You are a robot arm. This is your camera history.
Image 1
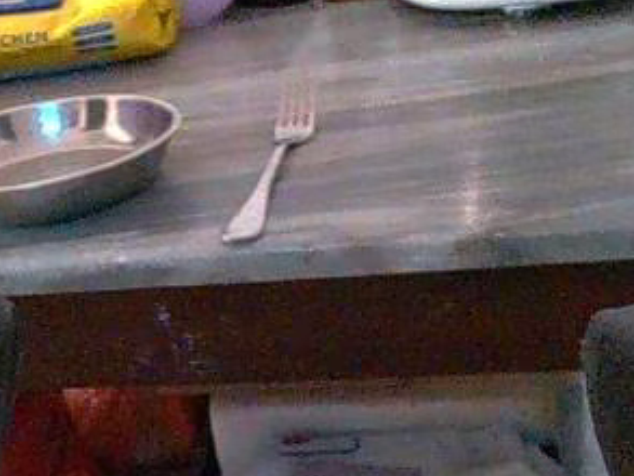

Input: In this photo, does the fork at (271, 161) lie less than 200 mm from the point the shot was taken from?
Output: no
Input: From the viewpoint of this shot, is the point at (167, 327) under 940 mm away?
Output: yes
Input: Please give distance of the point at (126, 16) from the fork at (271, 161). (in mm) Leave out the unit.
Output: 290
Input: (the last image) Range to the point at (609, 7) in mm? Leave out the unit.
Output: 724
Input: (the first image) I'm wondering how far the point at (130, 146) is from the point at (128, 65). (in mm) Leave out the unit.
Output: 252
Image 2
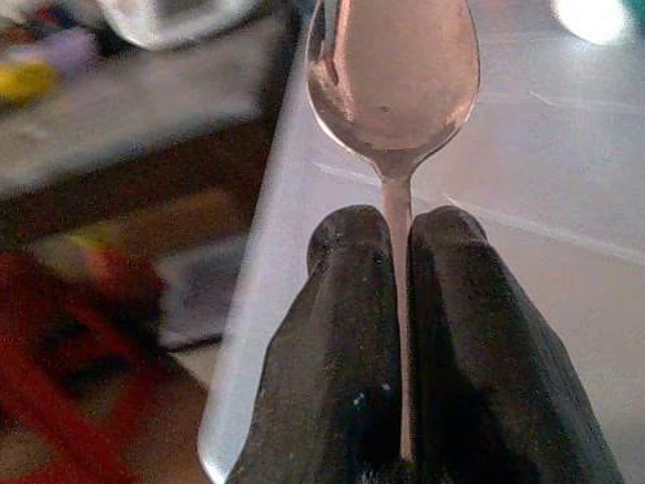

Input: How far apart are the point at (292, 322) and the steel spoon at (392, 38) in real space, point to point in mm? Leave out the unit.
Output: 76
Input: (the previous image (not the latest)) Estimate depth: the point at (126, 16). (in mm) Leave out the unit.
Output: 696
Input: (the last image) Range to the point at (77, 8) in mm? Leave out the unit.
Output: 1072
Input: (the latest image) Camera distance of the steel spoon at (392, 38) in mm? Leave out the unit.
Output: 116
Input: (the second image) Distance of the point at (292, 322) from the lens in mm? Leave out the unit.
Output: 70
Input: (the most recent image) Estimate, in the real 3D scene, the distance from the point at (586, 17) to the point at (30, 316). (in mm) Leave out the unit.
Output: 993
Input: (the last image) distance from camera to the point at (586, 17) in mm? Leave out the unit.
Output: 312
